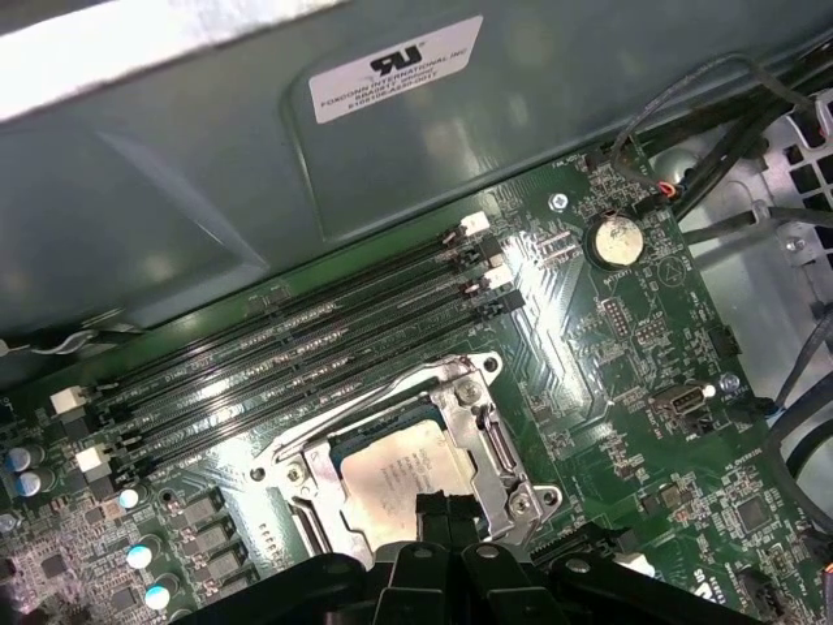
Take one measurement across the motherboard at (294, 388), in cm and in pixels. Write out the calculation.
Real size ~ 28.2 cm
Edges: (15, 389), (748, 388)
Size in the image = sqrt((748 - 15)**2 + (389 - 388)**2) = 733 px
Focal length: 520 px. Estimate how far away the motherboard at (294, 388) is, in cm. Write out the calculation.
Depth = focal length * real size / size in the image = 520 * 28.2 / 733 = 20.0 cm
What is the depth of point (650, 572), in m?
0.19
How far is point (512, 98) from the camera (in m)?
0.12
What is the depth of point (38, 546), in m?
0.18
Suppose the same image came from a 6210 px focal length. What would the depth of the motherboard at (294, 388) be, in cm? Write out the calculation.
Depth = focal length * real size / size in the image = 6210 * 28.2 / 733 = 238.9 cm
